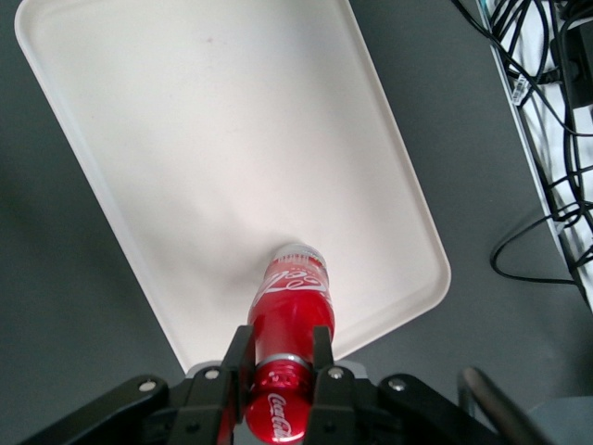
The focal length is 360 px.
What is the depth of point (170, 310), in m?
0.293
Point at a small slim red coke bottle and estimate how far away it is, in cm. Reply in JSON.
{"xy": [287, 362], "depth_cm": 13.2}
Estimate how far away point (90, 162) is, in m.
0.276
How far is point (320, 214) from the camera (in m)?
0.317
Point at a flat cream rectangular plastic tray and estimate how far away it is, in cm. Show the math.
Location: (185, 139)
Opposite edges: (103, 209), (386, 99)
Span in pixels = √((386 − 103)² + (209 − 99)²) = 304 px
Real span ≈ 25.7 cm
Depth = focal length × real span ÷ span in pixels = 360 × 25.7 ÷ 304 = 30.4 cm
